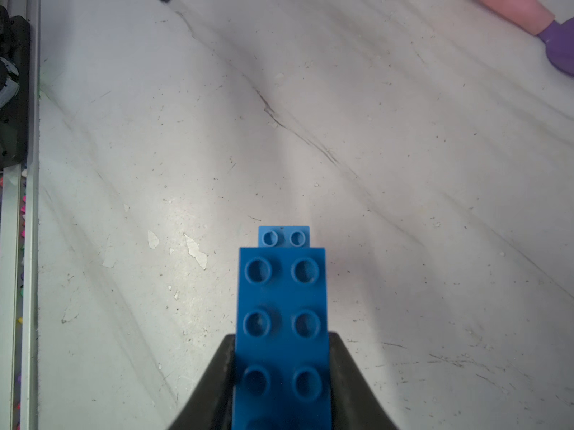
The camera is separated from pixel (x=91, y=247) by twenty-four centimetres.
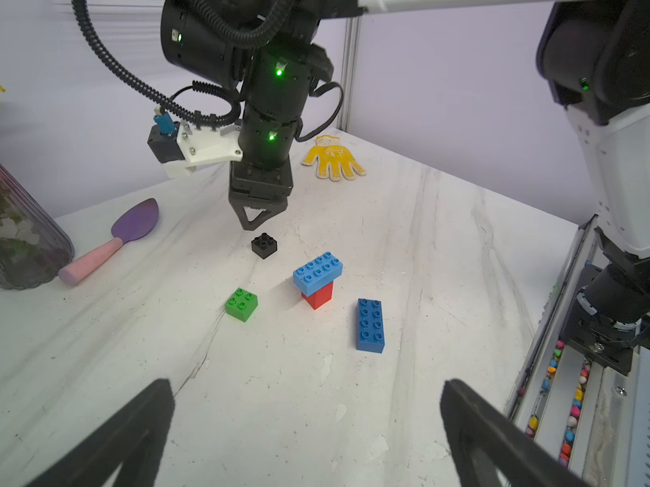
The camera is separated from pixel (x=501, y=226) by fifty-nine centimetres.
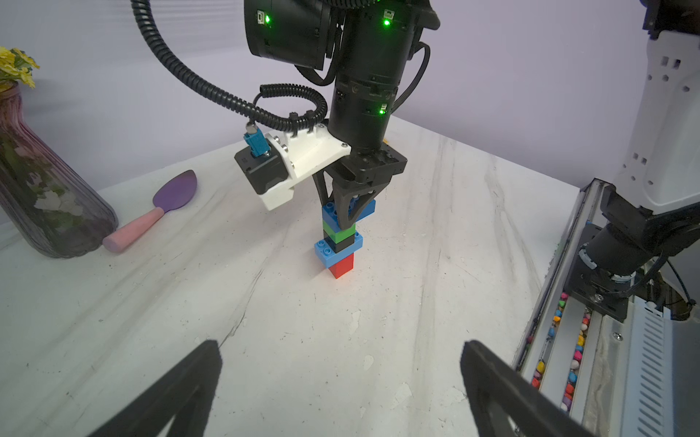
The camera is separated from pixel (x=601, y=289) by thirty-seven centimetres.
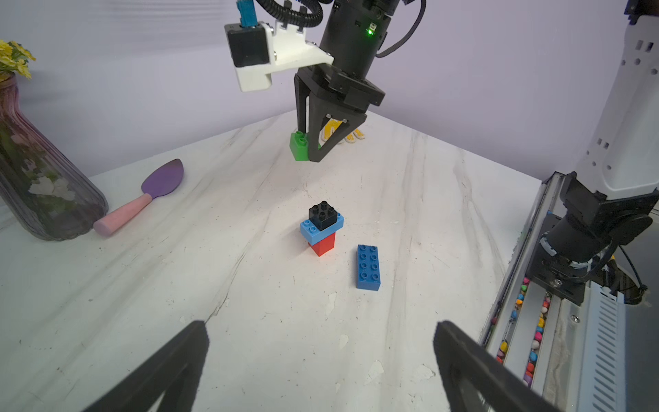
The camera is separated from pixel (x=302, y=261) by thirty-eight centimetres.
